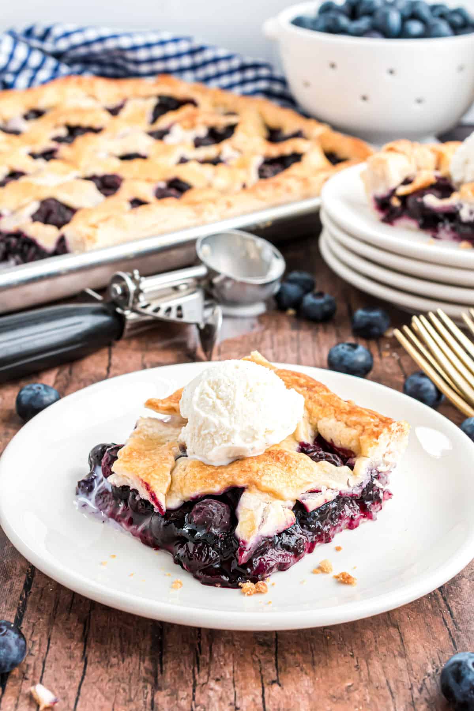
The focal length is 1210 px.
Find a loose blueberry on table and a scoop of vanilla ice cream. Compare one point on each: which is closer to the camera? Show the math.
Loose blueberry on table: at (35, 399), depth ≈ 47.4 cm
Scoop of vanilla ice cream: at (237, 412), depth ≈ 39.1 cm
Compare the depths: 39.1 < 47.4
Closer: scoop of vanilla ice cream
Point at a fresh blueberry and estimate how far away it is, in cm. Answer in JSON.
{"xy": [350, 359], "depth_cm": 50.5}
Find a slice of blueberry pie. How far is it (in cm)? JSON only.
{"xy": [244, 471], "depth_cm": 38.7}
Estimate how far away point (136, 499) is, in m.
0.39
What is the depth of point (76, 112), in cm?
72.1
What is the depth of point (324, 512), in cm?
39.2
